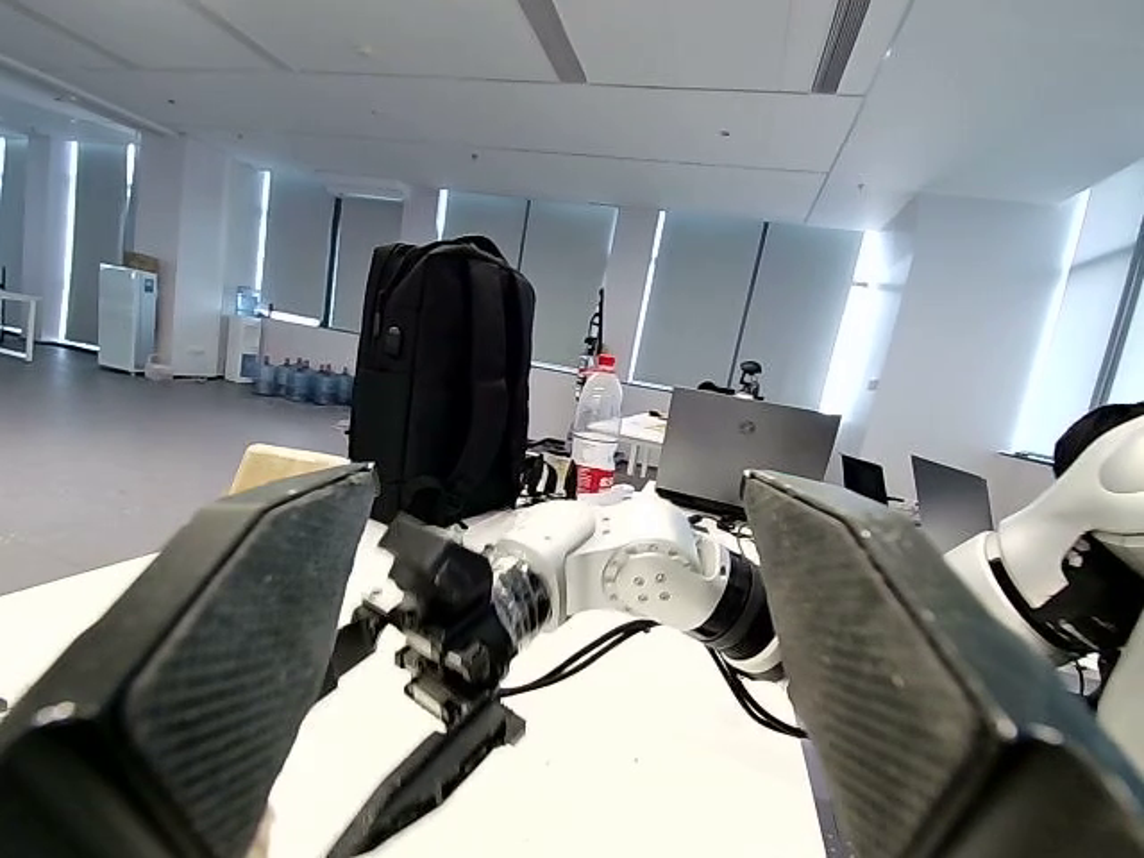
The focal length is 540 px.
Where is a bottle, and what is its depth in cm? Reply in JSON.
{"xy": [601, 397], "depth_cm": 91.3}
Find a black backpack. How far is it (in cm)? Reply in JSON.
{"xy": [438, 415], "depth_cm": 77.0}
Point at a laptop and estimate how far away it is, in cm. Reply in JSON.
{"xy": [721, 437], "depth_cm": 116.6}
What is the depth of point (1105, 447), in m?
0.268
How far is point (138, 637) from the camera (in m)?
0.052
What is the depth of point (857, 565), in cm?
6.5
